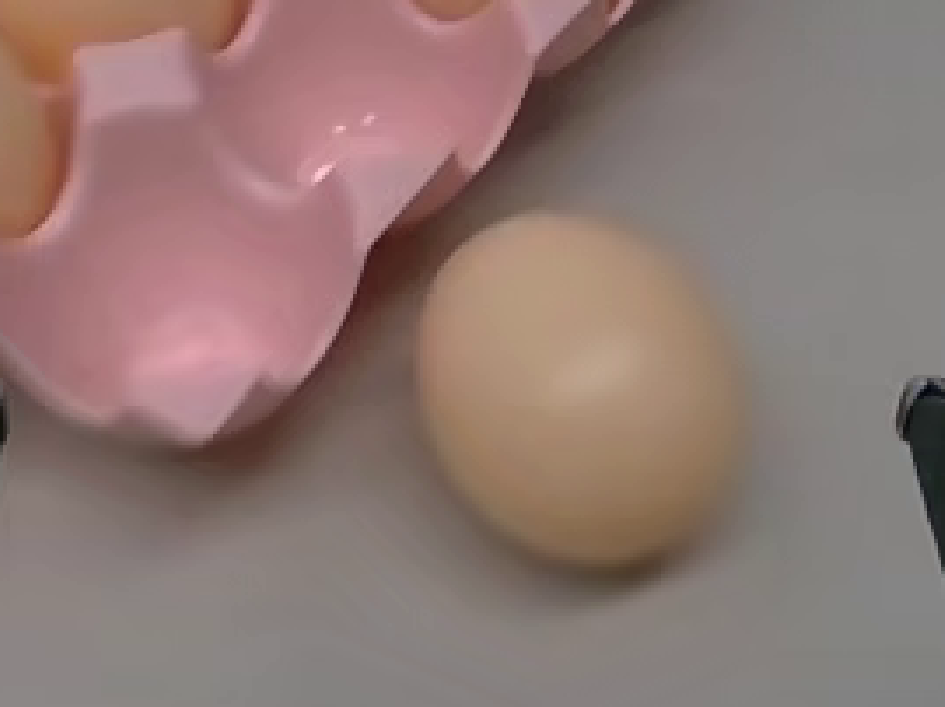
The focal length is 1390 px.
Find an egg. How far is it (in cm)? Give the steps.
Pixel: (579, 365)
Edge pixels: (496, 225), (661, 553)
Size in the image = √((661 − 496)² + (553 − 225)²) = 367 px
Physical size ≈ 4.6 cm
Distance = focal length × physical size / size in the image = 1390 × 4.6 / 367 = 17.4 cm
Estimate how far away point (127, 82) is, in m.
0.194
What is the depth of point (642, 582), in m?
0.171
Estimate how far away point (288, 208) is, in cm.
19.3
